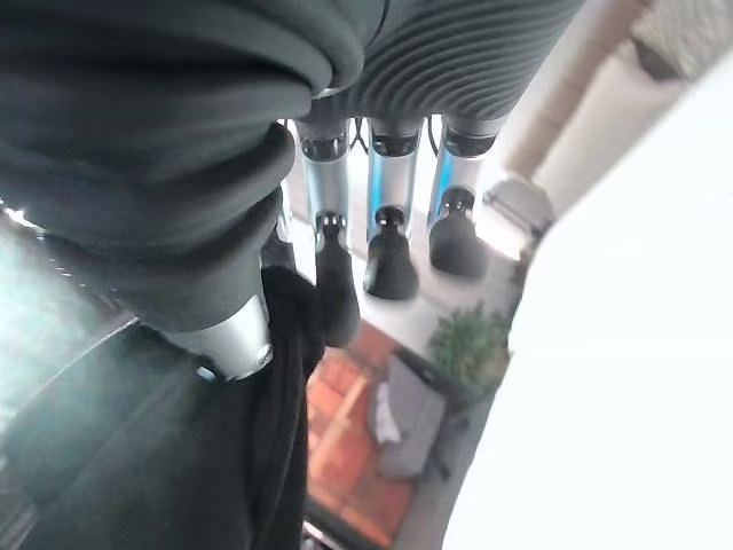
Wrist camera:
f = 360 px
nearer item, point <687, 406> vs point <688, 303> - Point <687, 406>
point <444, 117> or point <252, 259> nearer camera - Point <252, 259>
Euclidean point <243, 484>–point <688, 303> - 32.7 inches
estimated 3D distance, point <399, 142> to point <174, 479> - 4.8 inches
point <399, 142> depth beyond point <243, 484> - 1.9 inches
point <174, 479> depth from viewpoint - 3.1 inches
